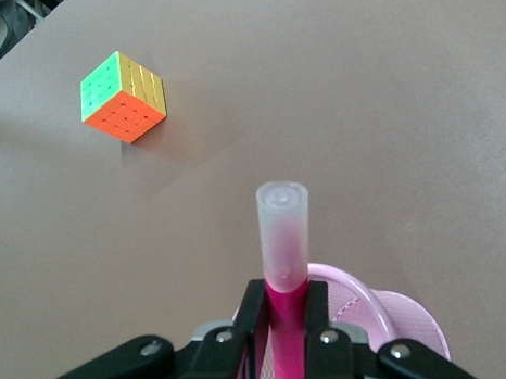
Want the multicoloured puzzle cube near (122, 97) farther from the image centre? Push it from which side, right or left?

right

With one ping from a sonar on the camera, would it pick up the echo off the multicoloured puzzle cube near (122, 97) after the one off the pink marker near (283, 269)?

yes

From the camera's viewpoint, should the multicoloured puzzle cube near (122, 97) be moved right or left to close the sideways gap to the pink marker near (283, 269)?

right

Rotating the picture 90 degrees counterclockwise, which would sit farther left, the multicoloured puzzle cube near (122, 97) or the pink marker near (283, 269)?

the multicoloured puzzle cube

